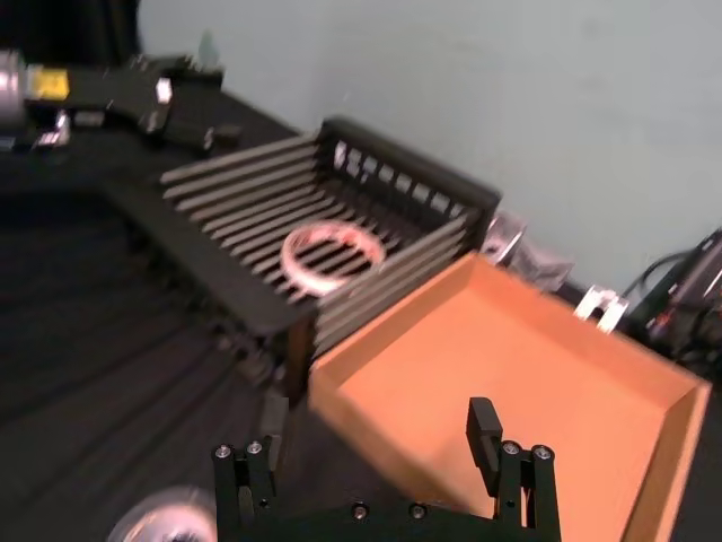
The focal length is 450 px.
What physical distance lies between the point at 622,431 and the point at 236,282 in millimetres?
290

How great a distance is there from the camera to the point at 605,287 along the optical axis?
447 millimetres

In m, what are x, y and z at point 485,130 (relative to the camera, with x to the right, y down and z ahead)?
(0.131, -0.159, 0.478)

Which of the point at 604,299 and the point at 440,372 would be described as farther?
the point at 604,299

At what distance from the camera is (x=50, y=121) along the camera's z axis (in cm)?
33.5

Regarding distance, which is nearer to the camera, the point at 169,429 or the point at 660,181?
the point at 169,429

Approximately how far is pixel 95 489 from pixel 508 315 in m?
0.332

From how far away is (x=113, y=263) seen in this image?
39.2 cm

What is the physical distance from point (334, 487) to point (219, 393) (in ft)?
0.333

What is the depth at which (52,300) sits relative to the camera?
34.9 centimetres

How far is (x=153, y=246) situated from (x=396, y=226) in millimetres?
233

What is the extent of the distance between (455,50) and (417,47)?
50mm

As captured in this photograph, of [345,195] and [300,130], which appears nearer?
[345,195]

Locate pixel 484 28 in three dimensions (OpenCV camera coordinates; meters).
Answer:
(0.120, -0.248, 0.439)

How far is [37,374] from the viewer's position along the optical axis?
0.974 feet

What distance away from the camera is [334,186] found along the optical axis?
514 millimetres

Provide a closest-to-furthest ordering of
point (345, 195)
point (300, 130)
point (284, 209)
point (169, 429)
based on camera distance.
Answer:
point (169, 429) < point (284, 209) < point (345, 195) < point (300, 130)

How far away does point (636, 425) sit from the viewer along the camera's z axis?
0.325 m

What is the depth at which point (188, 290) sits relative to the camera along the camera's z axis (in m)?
0.353

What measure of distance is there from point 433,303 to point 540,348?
0.098 meters

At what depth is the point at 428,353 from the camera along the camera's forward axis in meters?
0.354

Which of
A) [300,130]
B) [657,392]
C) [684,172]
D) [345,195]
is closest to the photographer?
[657,392]

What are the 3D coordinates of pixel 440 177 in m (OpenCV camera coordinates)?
(0.070, -0.092, 0.409)
